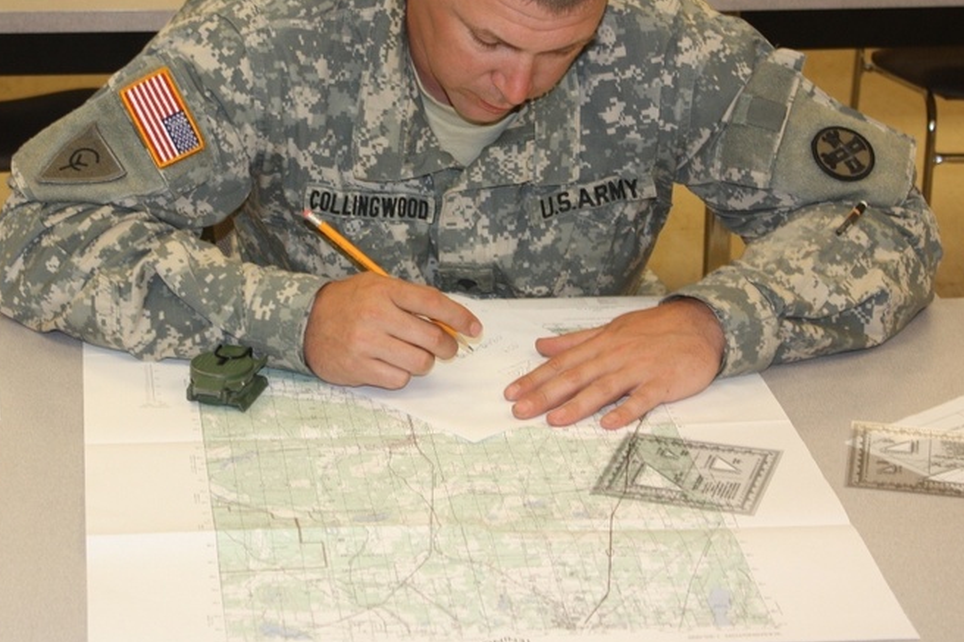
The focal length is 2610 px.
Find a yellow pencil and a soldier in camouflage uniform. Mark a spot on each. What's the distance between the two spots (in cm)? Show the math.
Yellow pencil: pixel (368, 263), depth ~ 208.2 cm
Soldier in camouflage uniform: pixel (462, 159), depth ~ 223.9 cm
Difference in the image plane ~ 11.8 cm
Depth difference = 223.9 - 208.2 = 15.7 cm
Straight-line distance = sqrt(difference in the image plane**2 + depth difference**2) = sqrt(11.8**2 + 15.7**2) = 19.6 cm
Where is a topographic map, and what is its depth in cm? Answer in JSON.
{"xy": [450, 529], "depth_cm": 181.5}
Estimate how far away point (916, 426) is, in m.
1.966
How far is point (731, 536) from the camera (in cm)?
181.8
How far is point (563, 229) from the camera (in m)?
2.275
